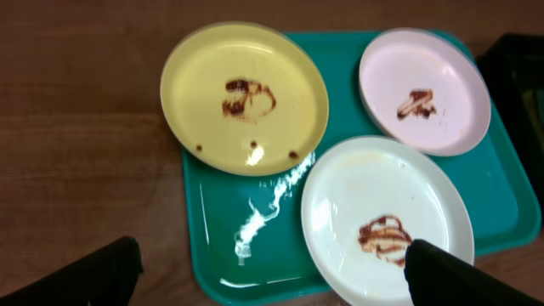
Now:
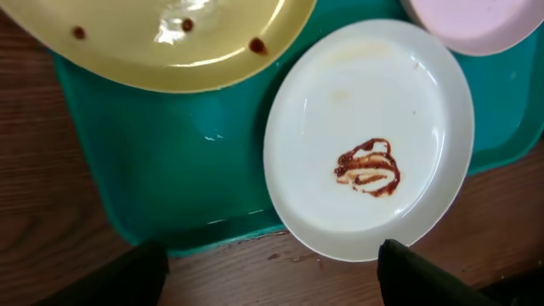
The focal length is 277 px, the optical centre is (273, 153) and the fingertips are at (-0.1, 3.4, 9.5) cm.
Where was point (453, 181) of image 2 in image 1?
[465, 249]
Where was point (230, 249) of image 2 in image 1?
out of view
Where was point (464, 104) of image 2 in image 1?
[449, 188]
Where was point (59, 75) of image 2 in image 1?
[184, 170]
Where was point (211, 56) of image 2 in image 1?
[266, 160]
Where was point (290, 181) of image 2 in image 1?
[324, 246]
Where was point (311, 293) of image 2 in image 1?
out of view
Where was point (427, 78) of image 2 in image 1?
[415, 173]
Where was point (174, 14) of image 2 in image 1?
[247, 139]
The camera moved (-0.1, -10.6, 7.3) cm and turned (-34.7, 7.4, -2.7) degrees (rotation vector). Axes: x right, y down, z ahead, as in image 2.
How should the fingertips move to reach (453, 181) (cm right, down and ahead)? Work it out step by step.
In image 1: (465, 249)
Lens distortion: small
Without the rotation = (465, 249) rotated by (34.7, -7.4, 2.7) degrees = (411, 82)
Shift in y = 82 − 181 = -99 px
Pixels from centre = 82 − 153 = -71 px
Depth = (focal length × move down − pixels from centre × move ahead) ÷ shift = (277 × (-10.6) − (-71) × 7.3) ÷ (-99) = (-2936.2 − (-518.3)) ÷ (-99) = -2417.9 ÷ (-99) = 24.4 cm
Right of the camera = (x − centre x) × depth ÷ focal length = (453 − 273) × 24.4 ÷ 277 = 15.9 cm
Down from the camera = (y − centre y) × depth ÷ focal length = (181 − 153) × 24.4 ÷ 277 = 2.5 cm
Offset = (right, down, depth) − fingertips = (15.9, 2.5, 24.4) − (-0.1, 3.4, 9.5) = (16.0, -0.9, 14.9) cm
Between the fingers? no
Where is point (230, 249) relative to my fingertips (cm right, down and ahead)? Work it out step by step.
In image 1: out of view, so can't triangulate
Estimated depth ≈ 23.4 cm
Right of the camera = (x − centre x) × depth ÷ focal length = (230 − 273) × 23.4 ÷ 277 = -3.6 cm
Down from the camera = (y − centre y) × depth ÷ focal length = (249 − 153) × 23.4 ÷ 277 = 8.1 cm
Offset = (right, down, depth) − fingertips = (-3.6, 8.1, 23.4) − (-0.1, 3.4, 9.5) = (-3.5, 4.7, 13.9) cm
Between the fingers? no
